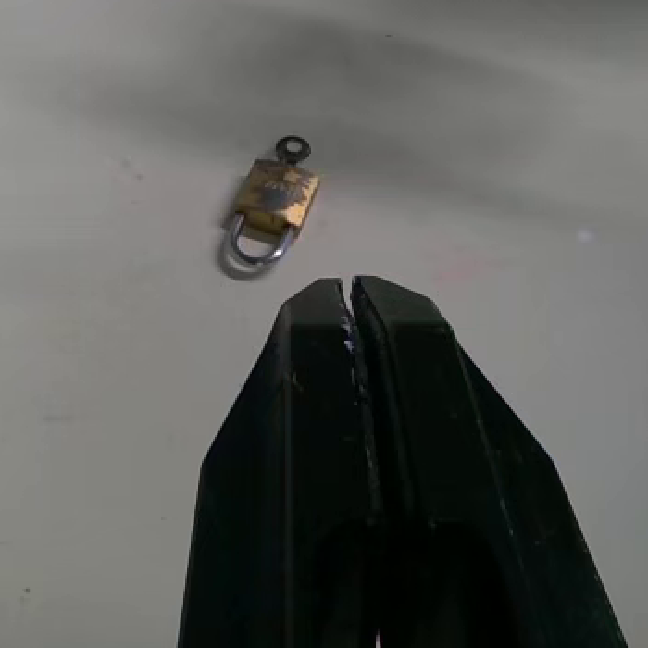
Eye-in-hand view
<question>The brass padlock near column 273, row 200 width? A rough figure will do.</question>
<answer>2 centimetres</answer>
